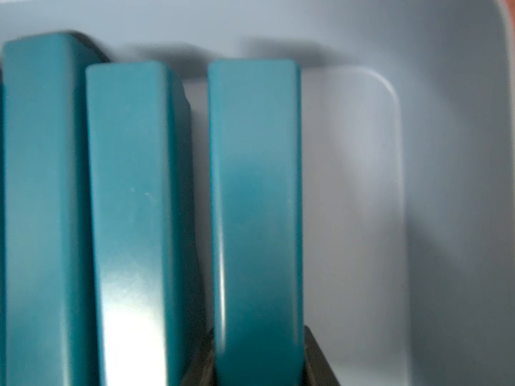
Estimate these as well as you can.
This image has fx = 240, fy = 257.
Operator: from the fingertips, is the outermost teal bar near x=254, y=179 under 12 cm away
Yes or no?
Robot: Yes
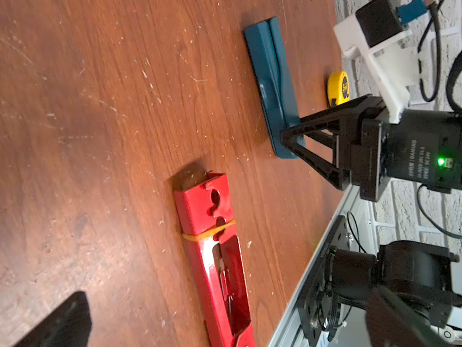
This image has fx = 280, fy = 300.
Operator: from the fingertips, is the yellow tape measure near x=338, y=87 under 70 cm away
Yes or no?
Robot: Yes
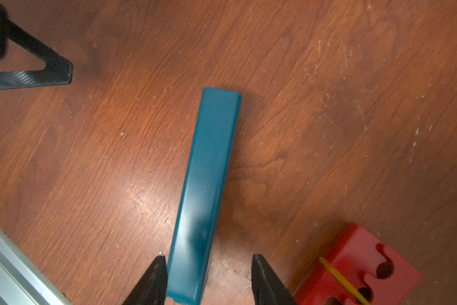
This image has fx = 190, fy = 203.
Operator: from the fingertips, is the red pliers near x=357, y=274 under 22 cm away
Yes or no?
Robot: Yes
